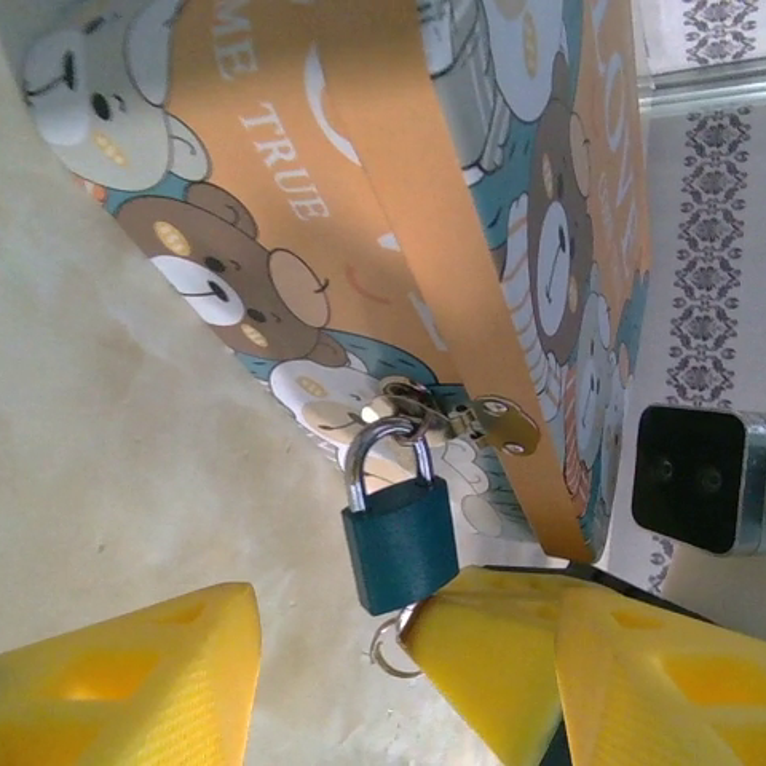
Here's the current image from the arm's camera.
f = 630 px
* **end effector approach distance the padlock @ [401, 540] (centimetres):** 4
